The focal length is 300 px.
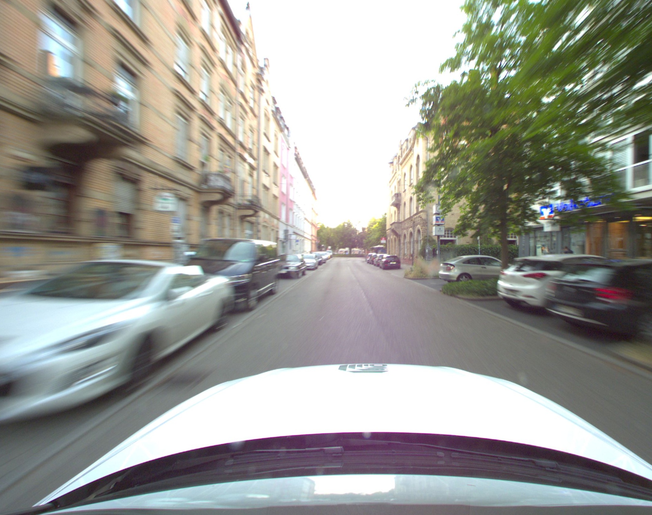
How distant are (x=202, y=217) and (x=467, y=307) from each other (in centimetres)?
1395

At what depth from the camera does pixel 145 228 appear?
462 inches

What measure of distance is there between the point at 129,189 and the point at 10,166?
3.96m

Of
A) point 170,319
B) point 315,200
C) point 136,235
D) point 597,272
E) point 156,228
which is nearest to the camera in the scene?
point 170,319

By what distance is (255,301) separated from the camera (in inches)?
329

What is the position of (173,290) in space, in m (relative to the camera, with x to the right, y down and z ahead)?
(-2.09, 0.45, 4.46)

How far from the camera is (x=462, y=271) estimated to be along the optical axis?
12924 millimetres

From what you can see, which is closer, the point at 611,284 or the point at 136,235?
the point at 611,284

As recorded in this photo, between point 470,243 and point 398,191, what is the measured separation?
17995mm

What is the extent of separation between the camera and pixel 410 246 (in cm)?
3366

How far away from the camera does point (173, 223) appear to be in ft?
40.9

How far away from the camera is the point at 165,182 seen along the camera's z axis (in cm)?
1287

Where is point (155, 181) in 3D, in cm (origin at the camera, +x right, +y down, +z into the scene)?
(-646, -292, 1228)

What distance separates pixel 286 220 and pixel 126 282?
34.1m

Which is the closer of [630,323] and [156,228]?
[630,323]

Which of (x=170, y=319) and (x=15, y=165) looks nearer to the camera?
(x=170, y=319)

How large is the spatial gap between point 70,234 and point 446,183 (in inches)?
502

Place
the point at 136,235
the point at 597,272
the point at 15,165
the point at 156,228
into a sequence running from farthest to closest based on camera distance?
the point at 156,228 > the point at 136,235 > the point at 15,165 > the point at 597,272

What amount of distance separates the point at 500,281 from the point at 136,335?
8.44m

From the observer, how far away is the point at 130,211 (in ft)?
36.8

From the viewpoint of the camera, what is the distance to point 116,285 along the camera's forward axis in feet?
17.4

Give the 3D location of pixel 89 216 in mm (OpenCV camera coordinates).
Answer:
(-6538, -1156, 9154)

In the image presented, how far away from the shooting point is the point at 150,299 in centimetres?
395
